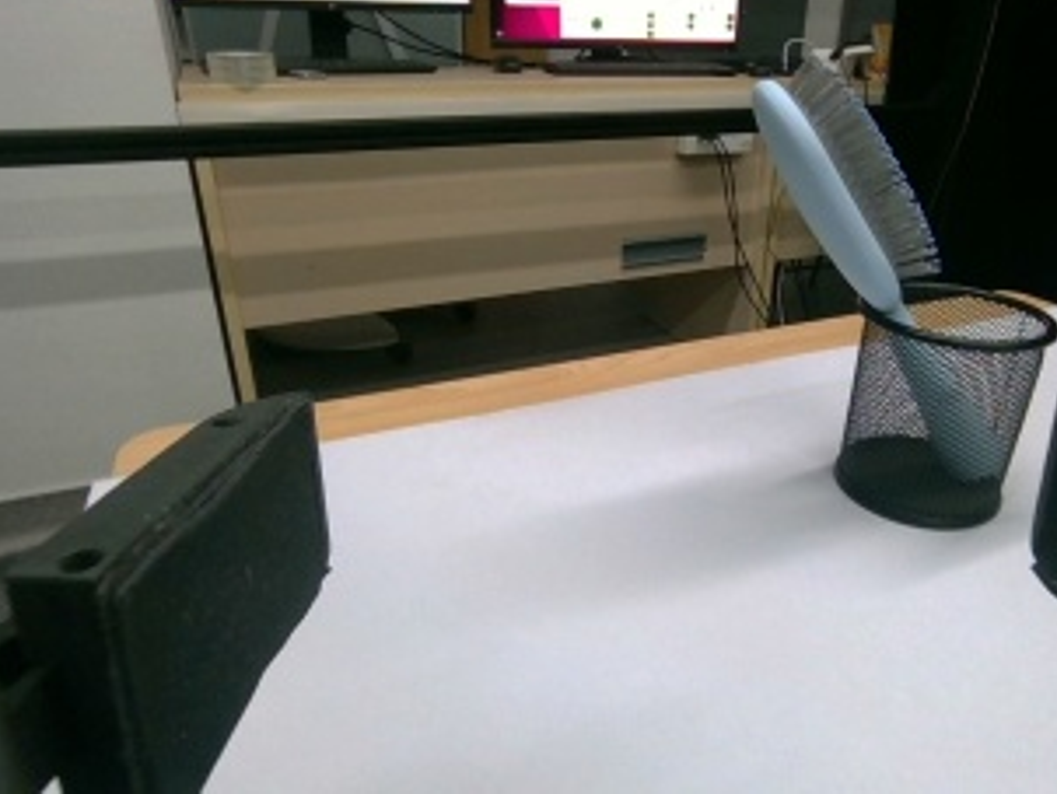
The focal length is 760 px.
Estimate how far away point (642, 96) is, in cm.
147.7
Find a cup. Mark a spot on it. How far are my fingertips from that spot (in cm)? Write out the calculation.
Where the fingertips would meet: pixel (665, 417), depth ≈ 11.2 cm
Cup: pixel (946, 365), depth ≈ 33.0 cm
Ahead = object depth - fingertip depth = 33.0 - 11.2 = 21.8 cm
Right of the fingertips ≈ 14.4 cm
Down from the fingertips ≈ -1.0 cm
Total distance = √(ahead² + right² + down²) = √(21.8² + 14.4² + (-1.0)²) = 26.1 cm
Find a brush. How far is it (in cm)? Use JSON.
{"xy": [838, 169], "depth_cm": 31.7}
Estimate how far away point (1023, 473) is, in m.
0.409
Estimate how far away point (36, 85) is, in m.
1.096
